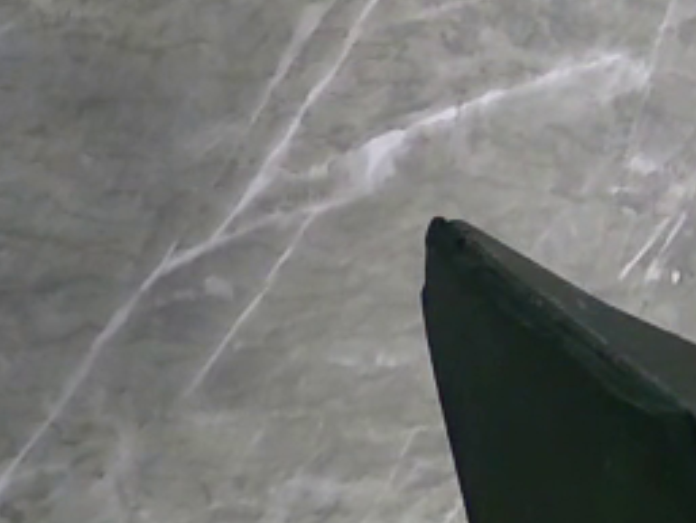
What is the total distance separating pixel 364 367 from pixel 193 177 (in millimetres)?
81

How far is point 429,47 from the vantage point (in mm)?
287

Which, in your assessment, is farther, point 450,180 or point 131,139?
point 450,180

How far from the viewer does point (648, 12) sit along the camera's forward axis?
0.32m

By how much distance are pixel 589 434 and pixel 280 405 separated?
207 mm

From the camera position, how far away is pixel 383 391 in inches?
12.56

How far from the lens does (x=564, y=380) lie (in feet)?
0.35

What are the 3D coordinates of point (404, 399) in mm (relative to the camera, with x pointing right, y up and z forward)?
(15, -39, 324)

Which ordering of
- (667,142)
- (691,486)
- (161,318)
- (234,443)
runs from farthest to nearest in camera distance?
(667,142) → (234,443) → (161,318) → (691,486)

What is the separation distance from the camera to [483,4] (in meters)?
0.29

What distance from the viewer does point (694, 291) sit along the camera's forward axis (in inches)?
14.44

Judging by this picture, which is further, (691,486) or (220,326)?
(220,326)

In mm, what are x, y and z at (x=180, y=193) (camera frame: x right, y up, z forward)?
(-42, 17, 265)

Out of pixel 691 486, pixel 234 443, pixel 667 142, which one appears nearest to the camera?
pixel 691 486

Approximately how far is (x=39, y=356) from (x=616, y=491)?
0.634ft

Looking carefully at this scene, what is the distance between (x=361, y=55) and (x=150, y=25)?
0.06 m

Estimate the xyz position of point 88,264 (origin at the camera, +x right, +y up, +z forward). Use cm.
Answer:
(-6.4, -0.1, 26.0)

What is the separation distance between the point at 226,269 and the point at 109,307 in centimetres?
3.2

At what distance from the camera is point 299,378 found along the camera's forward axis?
0.30 meters

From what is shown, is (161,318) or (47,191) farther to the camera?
(161,318)

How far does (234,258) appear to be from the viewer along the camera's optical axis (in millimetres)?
280

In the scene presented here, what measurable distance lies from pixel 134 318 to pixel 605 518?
0.19 meters

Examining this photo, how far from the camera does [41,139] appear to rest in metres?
0.24
